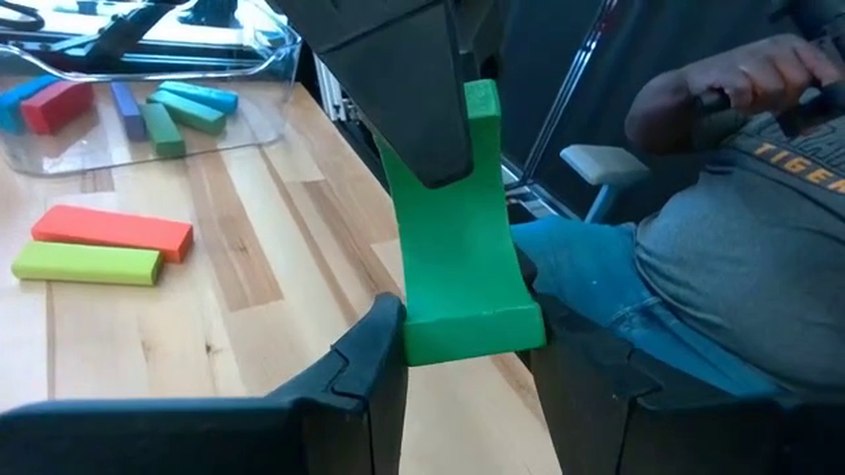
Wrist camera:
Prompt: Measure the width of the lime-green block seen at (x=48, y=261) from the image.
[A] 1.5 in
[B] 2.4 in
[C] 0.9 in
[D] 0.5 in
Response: C

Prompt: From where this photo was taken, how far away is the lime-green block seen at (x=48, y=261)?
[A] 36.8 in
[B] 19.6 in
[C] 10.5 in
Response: C

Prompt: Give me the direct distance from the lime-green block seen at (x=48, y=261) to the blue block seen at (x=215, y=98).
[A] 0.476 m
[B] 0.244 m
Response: B

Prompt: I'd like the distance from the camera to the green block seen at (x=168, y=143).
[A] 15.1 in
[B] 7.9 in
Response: A

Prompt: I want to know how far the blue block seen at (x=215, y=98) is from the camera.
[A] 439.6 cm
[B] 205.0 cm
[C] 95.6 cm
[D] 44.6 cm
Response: D

